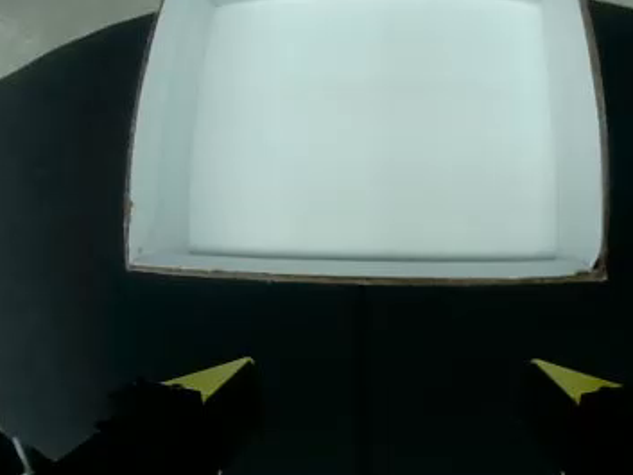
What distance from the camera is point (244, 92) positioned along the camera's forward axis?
370 millimetres

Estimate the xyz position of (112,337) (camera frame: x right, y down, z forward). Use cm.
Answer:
(-26.6, 12.5, 42.1)

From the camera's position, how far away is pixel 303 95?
357 millimetres

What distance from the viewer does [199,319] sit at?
0.389m

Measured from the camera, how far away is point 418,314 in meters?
0.341

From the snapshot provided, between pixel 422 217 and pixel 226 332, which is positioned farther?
pixel 226 332

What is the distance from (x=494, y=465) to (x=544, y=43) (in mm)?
463

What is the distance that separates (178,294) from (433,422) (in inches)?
11.75

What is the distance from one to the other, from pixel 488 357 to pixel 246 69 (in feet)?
1.259

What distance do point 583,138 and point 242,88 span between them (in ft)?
1.074

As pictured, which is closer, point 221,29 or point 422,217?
point 422,217

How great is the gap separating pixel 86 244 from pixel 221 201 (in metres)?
0.215

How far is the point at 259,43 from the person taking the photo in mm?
366

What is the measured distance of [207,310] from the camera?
387 millimetres

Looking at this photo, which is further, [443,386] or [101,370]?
[101,370]

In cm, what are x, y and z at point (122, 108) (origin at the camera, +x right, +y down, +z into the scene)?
(-25.0, -15.4, 41.2)

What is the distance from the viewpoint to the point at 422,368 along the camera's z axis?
342 mm

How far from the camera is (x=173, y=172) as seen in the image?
1.148 feet

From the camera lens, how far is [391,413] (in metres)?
0.349

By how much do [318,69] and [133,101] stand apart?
236mm

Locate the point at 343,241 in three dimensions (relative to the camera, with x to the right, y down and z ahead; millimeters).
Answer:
(25, 3, 351)
